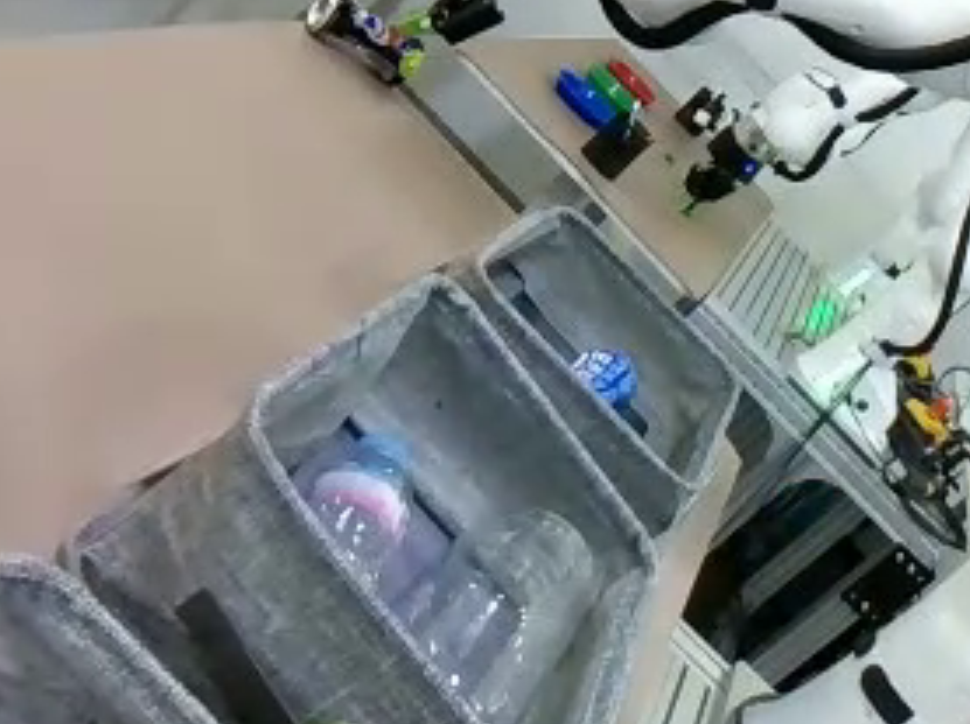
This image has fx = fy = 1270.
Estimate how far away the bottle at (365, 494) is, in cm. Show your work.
True size: about 5.6 cm
Edge pixels: (332, 461), (404, 533)
Size in the image = sqrt((404 - 332)^2 + (533 - 461)^2) = 102 px
Depth = focal length * true size / size in the image = 1270 * 5.6 / 102 = 69.7 cm
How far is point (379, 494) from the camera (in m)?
0.69
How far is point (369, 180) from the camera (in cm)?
100.1
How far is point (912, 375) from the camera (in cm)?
235.1
